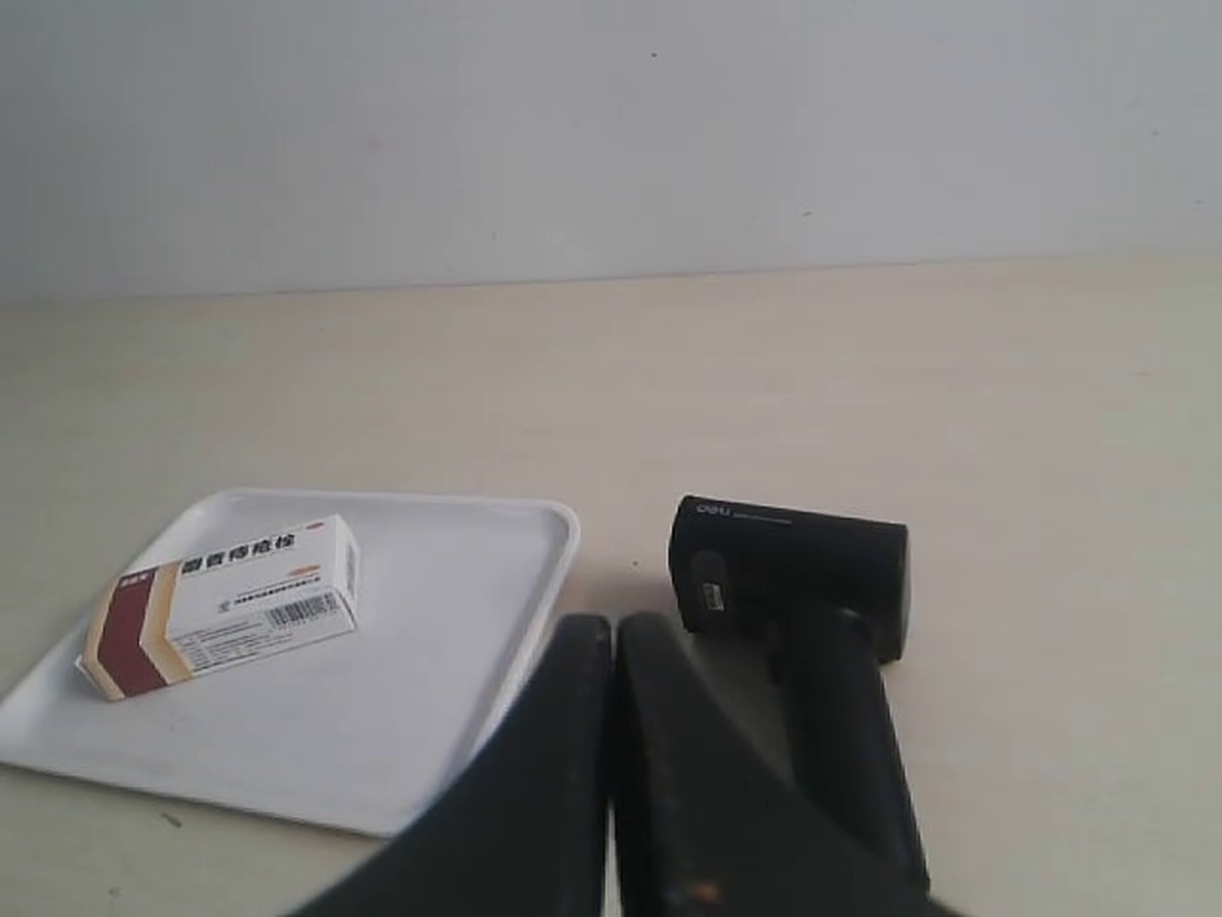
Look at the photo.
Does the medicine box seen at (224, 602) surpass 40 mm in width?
Yes

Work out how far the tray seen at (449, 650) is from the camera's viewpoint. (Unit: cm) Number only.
43.3

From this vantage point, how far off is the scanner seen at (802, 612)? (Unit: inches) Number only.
14.2

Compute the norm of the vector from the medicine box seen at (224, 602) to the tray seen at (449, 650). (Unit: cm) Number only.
11.0

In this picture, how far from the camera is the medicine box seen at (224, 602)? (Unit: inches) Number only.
17.5

